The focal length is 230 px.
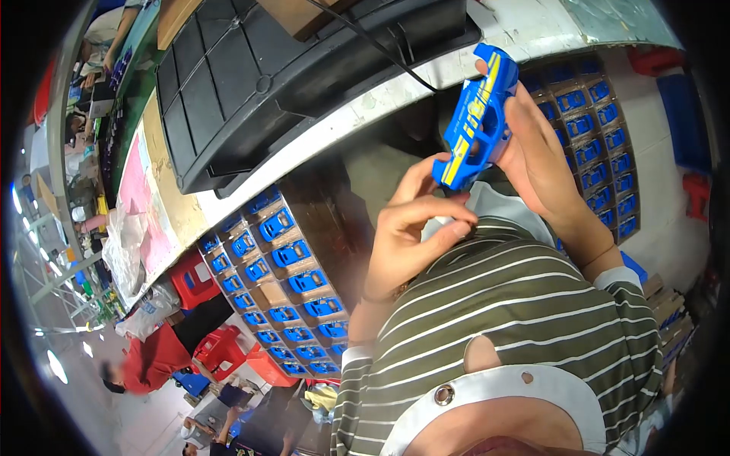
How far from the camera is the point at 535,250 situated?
18.6 centimetres

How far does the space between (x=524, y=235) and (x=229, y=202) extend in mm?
488

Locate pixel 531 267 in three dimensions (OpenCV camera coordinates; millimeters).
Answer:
(149, 43, 177)

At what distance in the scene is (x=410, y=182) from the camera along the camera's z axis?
0.695 feet

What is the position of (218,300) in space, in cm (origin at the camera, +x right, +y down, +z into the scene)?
(-105.8, 54.9, 129.8)

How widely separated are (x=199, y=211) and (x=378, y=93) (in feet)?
1.323

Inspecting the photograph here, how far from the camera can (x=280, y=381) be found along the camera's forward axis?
1212 millimetres

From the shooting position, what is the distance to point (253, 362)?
1.129m

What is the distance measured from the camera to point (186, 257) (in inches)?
55.82

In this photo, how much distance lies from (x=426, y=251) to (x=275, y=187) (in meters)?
0.401

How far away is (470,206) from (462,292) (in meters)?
0.215

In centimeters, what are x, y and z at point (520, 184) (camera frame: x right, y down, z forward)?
(13.4, -3.4, 17.7)

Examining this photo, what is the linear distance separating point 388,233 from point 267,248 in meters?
0.463

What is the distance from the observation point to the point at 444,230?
0.614ft

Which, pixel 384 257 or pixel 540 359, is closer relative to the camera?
pixel 540 359

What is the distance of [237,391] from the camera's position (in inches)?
81.83

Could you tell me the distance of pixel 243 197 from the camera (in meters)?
0.335

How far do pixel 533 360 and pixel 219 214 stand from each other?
19.12 inches

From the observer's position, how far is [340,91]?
0.245 metres
